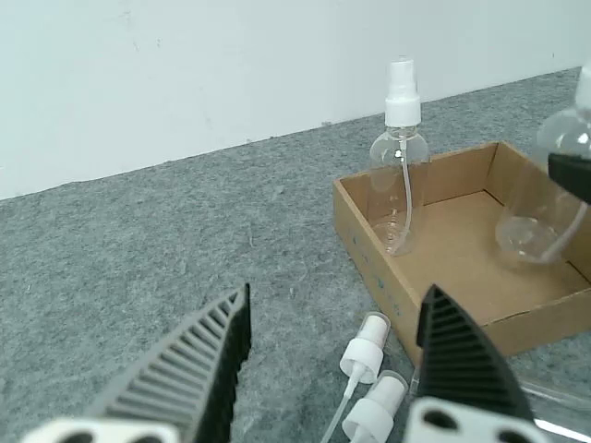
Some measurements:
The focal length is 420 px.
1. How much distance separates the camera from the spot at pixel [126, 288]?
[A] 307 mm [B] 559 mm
A
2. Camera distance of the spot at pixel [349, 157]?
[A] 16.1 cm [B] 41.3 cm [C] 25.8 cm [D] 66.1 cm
B
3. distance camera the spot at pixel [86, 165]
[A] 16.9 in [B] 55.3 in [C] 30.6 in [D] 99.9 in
A
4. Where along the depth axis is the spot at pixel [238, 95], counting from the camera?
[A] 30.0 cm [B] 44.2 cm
B
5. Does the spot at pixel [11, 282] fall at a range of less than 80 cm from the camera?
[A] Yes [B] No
A
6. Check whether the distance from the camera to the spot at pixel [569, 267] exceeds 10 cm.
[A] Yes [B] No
A
